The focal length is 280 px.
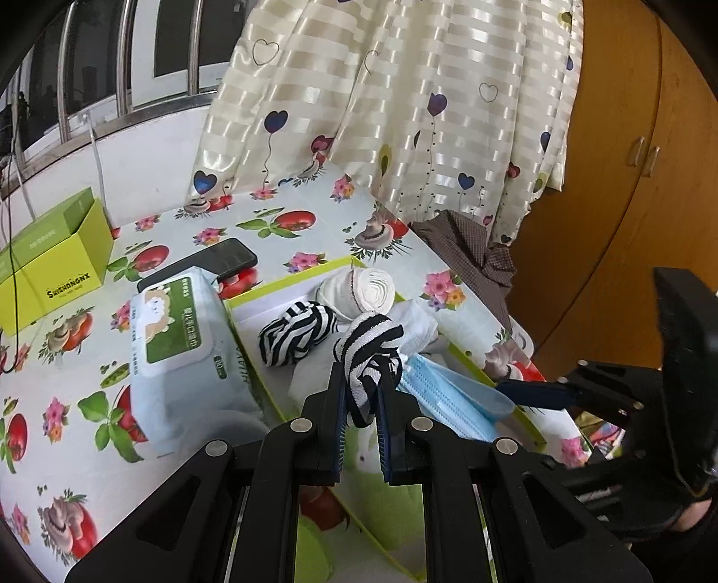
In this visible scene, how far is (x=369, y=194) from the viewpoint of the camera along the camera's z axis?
408 millimetres

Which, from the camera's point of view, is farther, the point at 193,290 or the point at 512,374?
the point at 512,374

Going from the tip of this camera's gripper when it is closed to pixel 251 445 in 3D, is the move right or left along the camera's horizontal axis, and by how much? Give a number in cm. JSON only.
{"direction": "left", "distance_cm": 3.2}

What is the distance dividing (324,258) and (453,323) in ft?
0.608

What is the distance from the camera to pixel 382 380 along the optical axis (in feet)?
0.333

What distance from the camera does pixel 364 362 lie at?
0.105 metres

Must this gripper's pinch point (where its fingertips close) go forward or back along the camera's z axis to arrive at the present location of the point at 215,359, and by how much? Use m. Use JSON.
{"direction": "forward", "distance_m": 0.040}

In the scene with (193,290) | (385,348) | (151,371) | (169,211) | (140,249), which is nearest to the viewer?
(385,348)

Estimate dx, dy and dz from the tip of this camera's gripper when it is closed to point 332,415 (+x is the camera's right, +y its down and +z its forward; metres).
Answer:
(-0.008, 0.002, -0.046)

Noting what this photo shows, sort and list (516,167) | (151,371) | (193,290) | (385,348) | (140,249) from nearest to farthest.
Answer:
(385,348) → (151,371) → (193,290) → (140,249) → (516,167)

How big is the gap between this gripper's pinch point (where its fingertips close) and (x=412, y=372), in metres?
0.057

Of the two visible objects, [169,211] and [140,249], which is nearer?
[140,249]

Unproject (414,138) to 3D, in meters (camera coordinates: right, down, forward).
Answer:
(0.114, -0.324, 0.474)

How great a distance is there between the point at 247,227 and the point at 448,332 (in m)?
0.338

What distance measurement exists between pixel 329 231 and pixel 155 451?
36.6 centimetres

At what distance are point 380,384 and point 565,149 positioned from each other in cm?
93.7

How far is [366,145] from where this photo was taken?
52.7 cm

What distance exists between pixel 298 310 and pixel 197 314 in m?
0.086

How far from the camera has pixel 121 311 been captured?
0.254 m

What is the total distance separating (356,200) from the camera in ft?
1.395

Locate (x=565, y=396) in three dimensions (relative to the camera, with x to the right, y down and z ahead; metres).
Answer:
(0.135, 0.062, 0.134)

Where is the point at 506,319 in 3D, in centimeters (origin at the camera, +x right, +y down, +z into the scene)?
(36.8, 4.4, 61.1)

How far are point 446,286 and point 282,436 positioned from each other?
0.934 feet

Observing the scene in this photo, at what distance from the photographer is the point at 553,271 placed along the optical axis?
762mm

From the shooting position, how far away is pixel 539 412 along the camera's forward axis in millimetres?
222

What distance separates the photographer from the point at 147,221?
0.403 meters
